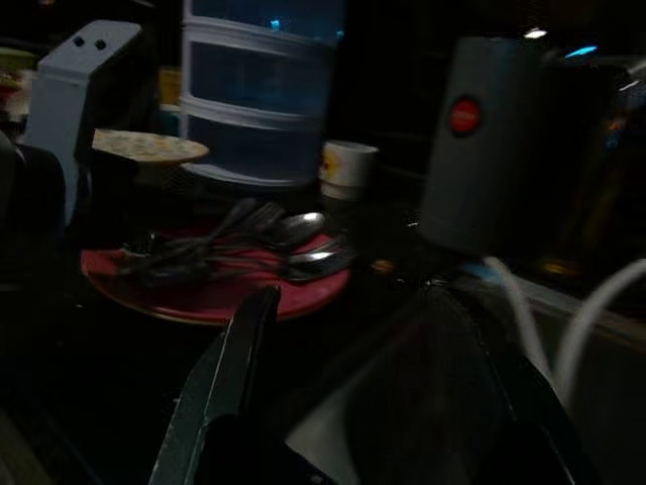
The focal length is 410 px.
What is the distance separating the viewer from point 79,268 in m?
0.317

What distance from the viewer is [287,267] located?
1.160ft

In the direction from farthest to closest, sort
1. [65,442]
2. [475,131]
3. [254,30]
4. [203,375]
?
1. [254,30]
2. [475,131]
3. [65,442]
4. [203,375]

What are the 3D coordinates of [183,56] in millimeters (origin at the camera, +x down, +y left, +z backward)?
(-257, 209, -599)

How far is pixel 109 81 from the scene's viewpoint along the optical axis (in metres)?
0.222

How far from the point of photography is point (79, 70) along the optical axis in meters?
0.213

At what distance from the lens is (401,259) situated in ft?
1.543

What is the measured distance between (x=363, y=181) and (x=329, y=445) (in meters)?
0.450

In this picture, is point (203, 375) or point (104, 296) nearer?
point (203, 375)

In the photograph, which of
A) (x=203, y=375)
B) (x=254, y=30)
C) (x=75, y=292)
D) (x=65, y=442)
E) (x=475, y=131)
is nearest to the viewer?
(x=203, y=375)

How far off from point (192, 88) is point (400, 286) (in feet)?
1.389

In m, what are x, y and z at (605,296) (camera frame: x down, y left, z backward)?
(0.053, -0.230, -0.338)

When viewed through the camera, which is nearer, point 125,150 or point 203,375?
point 203,375

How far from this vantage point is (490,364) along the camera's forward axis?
0.253 feet

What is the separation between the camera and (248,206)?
1.399 feet

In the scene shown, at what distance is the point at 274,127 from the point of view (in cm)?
58.3

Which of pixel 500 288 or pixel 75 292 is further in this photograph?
pixel 500 288

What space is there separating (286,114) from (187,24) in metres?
0.180

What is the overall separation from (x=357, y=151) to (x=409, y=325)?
0.321 meters

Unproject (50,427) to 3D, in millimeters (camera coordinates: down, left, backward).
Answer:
(93, 131, -193)

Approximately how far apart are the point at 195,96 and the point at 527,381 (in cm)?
61.5

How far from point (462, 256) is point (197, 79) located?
447 mm

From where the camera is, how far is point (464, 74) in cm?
46.0
